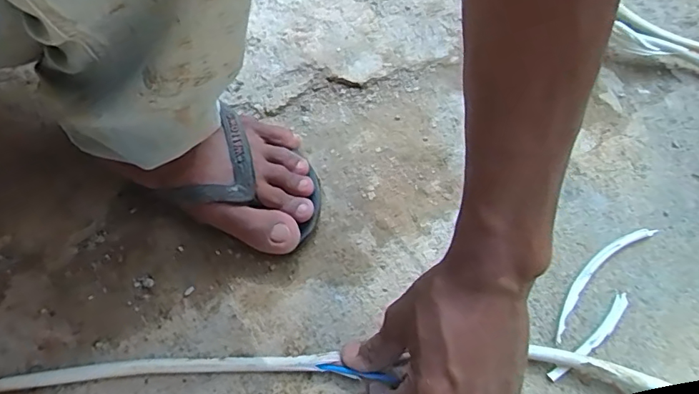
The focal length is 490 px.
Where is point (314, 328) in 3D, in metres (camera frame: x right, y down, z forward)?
(-0.028, 0.104, 0.388)

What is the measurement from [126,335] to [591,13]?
0.381m

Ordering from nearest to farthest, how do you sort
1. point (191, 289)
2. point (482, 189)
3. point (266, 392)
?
point (482, 189) → point (266, 392) → point (191, 289)

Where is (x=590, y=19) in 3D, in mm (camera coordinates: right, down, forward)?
(112, -82, 229)

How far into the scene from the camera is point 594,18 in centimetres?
22.9

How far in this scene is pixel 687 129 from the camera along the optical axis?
478 mm

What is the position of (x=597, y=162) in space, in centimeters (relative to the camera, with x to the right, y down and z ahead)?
(23.2, -3.2, 46.1)

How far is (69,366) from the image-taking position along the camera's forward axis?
0.367 metres

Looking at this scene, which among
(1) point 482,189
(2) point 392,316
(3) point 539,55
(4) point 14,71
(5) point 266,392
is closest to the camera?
(3) point 539,55

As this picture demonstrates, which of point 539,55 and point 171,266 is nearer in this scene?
point 539,55

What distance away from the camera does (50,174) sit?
1.460 ft

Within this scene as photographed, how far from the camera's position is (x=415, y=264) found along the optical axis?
41.4cm

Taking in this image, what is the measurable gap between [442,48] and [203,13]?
1.320 ft

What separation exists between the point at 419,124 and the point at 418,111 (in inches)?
0.64

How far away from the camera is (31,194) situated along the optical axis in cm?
43.2

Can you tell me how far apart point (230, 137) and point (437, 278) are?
0.213m

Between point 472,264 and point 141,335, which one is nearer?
point 472,264

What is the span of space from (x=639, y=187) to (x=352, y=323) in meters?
0.290

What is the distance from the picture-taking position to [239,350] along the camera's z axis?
375 millimetres

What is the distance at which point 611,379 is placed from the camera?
0.355m

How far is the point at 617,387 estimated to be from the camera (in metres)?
0.360

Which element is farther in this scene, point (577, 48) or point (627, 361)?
point (627, 361)

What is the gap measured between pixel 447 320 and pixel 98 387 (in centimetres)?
26.6
